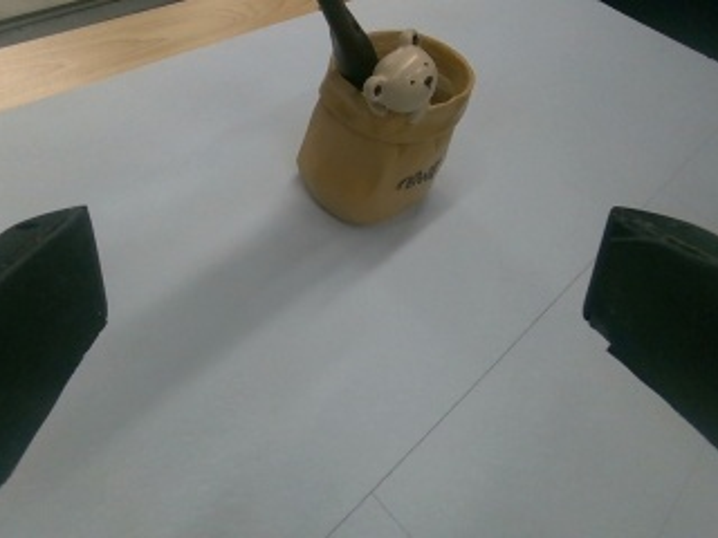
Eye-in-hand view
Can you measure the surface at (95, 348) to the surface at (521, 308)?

21.6 cm

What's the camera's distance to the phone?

not in view

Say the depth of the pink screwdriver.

no pink screwdriver in view

